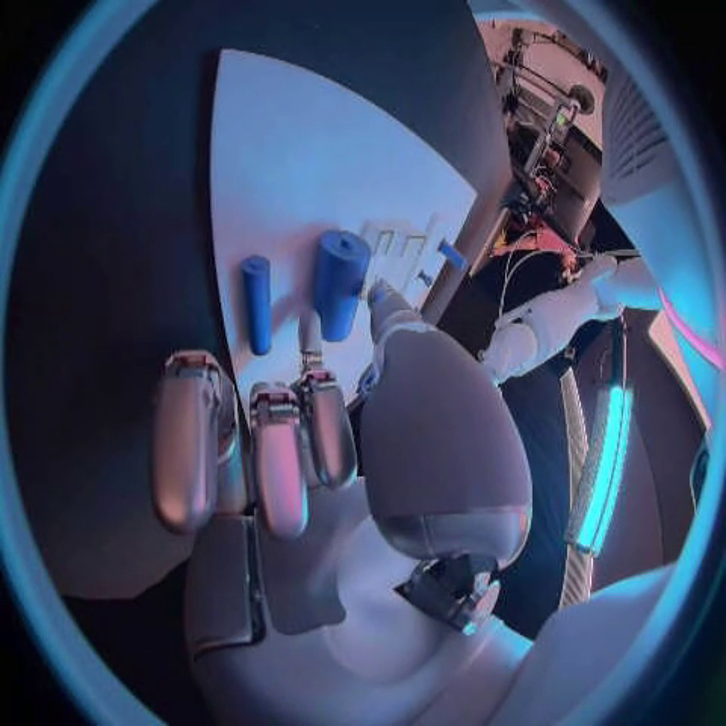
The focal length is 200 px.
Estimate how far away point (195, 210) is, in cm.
6.1
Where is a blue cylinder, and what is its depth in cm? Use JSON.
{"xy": [344, 257], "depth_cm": 11.0}
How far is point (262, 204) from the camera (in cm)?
8.2
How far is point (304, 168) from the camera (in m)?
0.09
